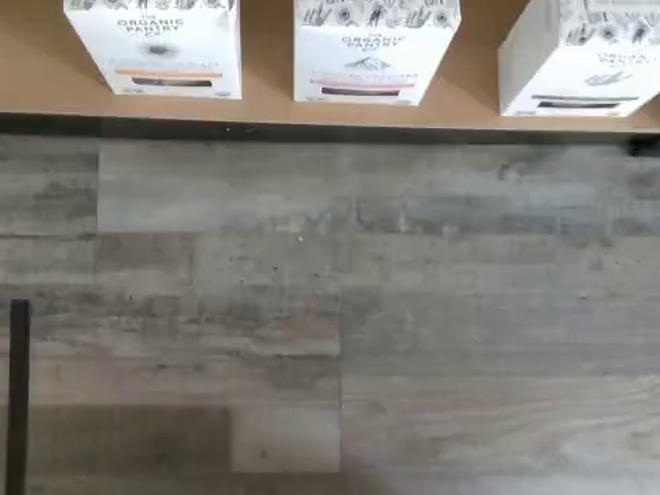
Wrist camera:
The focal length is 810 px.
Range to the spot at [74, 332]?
801 millimetres

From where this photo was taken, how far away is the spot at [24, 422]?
785 millimetres

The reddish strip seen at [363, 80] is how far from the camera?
707 millimetres

